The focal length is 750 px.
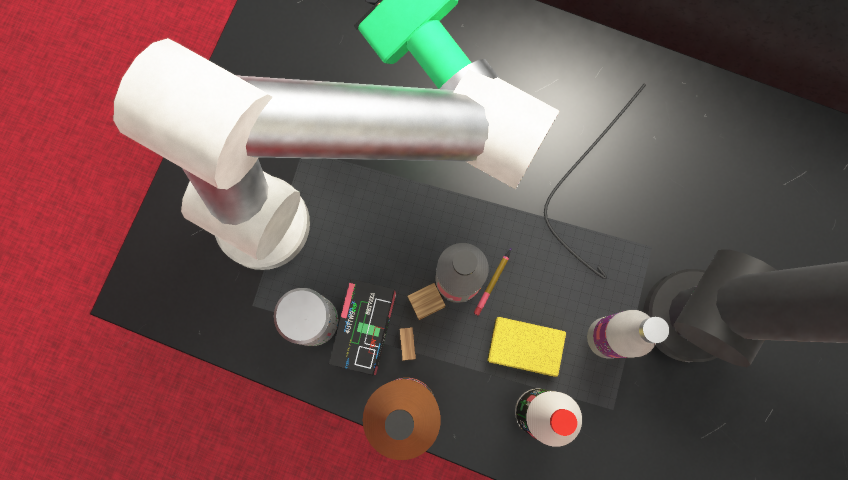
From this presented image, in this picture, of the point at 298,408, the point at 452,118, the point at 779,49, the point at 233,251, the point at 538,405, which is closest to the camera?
the point at 452,118

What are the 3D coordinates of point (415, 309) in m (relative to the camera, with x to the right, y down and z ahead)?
(-0.012, 0.099, 1.067)

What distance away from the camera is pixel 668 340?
105.7 centimetres

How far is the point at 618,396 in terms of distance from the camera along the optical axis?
1078 millimetres

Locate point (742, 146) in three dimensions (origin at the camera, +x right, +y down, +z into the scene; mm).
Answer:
(484, -142, 1141)

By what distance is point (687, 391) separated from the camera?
1.080 m

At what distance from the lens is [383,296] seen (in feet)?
3.368

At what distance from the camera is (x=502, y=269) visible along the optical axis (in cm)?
110.1

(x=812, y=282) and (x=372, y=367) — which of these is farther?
(x=372, y=367)

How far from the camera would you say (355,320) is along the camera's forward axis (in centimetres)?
102.1

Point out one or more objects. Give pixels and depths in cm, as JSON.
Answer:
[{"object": "bottle", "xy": [626, 334], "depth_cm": 92.3}, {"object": "block", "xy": [407, 344], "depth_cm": 106.7}]

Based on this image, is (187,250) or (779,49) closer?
(187,250)

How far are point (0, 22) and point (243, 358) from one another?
152.7 cm

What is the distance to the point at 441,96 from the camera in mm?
817

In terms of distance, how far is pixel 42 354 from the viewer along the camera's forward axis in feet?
6.251

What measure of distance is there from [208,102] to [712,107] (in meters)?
0.797

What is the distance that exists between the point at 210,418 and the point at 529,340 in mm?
1105

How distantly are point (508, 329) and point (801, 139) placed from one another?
539 millimetres
